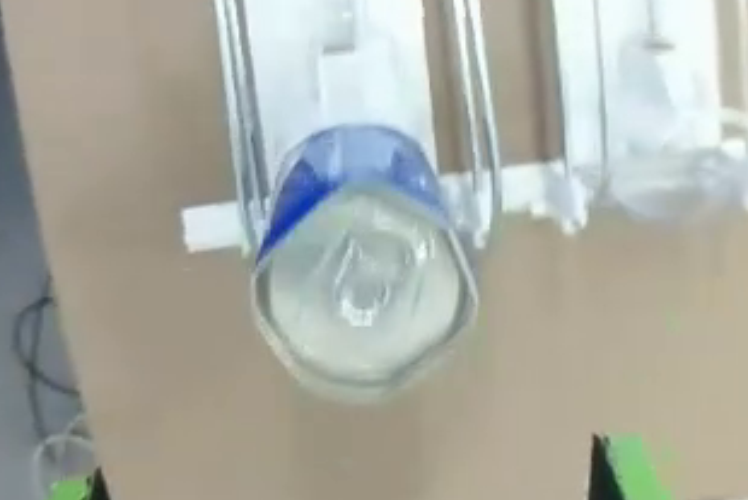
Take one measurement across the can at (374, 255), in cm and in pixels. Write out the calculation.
Real size ≈ 5.0 cm
Edge pixels: (253, 303), (453, 225)
Size in pixels = √((453 − 253)² + (303 − 225)²) = 215 px
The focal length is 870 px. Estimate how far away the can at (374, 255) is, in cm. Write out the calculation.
Depth = focal length × real size ÷ size in pixels = 870 × 5.0 ÷ 215 = 20.2 cm
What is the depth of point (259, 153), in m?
0.33
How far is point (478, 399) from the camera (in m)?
0.37
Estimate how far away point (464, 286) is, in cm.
20.3
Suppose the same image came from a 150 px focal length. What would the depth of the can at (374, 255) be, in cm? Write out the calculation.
Depth = focal length × real size ÷ size in pixels = 150 × 5.0 ÷ 215 = 3.5 cm
